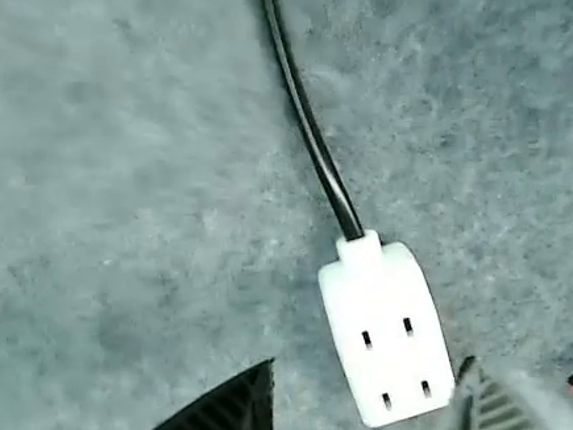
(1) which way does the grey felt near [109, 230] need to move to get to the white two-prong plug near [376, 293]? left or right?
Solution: right
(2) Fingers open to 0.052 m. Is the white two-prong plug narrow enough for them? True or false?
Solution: true
